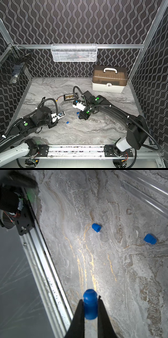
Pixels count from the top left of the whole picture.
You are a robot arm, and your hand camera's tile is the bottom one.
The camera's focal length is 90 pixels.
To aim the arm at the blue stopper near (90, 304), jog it 0.4 centimeters to the left and 0.9 centimeters up.
